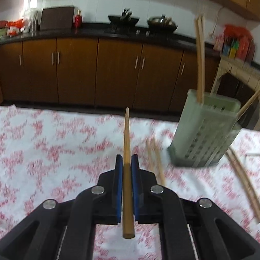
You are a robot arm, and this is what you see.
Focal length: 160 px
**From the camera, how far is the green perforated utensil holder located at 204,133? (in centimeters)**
25.3 cm

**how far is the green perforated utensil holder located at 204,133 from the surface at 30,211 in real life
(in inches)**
12.4 in

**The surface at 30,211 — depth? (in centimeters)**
18.1 cm

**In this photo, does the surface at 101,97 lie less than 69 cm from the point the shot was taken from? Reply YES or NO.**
NO

